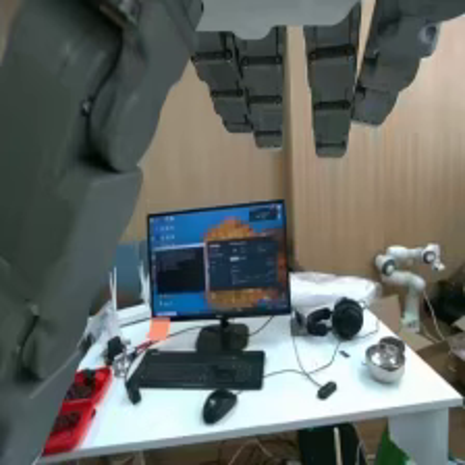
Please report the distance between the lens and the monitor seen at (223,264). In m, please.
1.089 m.
